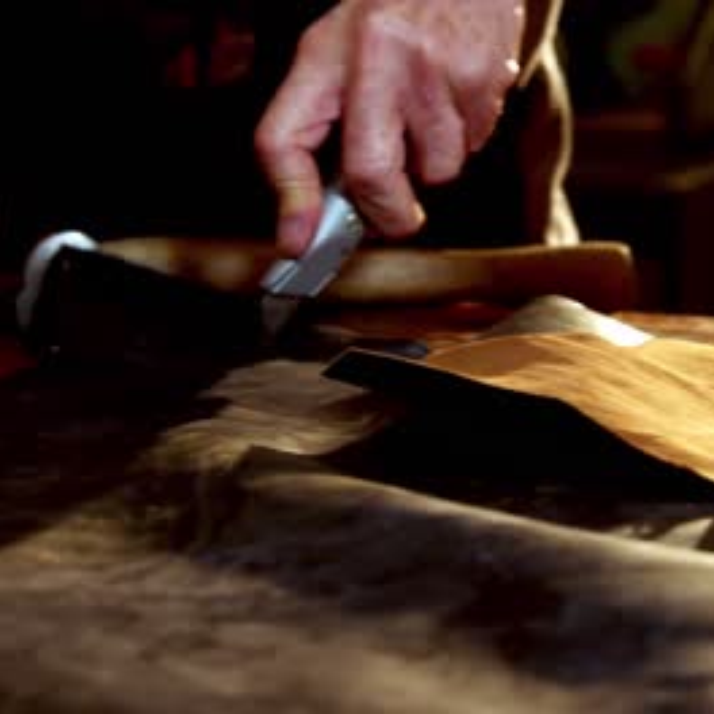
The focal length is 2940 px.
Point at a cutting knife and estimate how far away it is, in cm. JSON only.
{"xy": [312, 263], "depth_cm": 139.8}
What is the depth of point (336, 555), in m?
1.05
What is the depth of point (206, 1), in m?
1.80
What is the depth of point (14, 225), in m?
1.88
